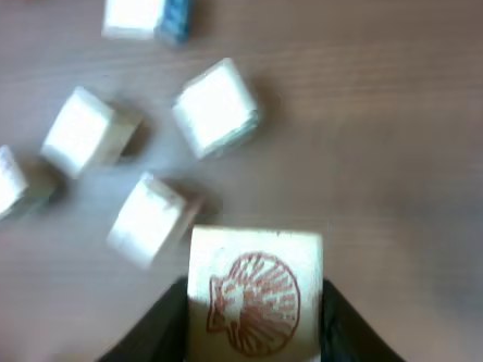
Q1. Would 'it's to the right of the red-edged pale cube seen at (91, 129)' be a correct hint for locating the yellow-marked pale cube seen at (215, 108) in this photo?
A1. Yes.

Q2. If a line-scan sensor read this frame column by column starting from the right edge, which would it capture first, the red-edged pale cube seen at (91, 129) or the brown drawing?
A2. The brown drawing.

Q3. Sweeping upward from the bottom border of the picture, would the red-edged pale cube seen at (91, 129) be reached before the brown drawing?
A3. No.

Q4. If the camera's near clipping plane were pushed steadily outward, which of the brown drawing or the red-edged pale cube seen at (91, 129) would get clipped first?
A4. The brown drawing.

